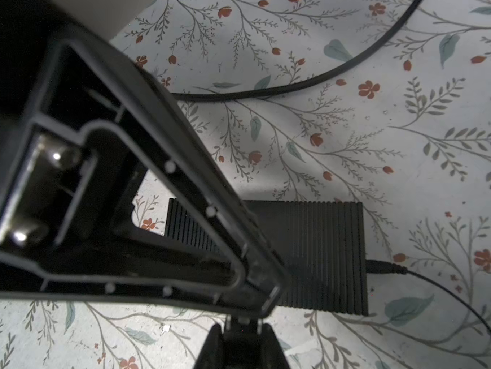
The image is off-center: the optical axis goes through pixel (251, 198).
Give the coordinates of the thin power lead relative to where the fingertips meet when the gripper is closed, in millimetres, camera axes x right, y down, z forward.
(92, -9, 61)

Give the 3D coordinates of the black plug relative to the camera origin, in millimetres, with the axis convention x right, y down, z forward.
(-1, 53, 83)

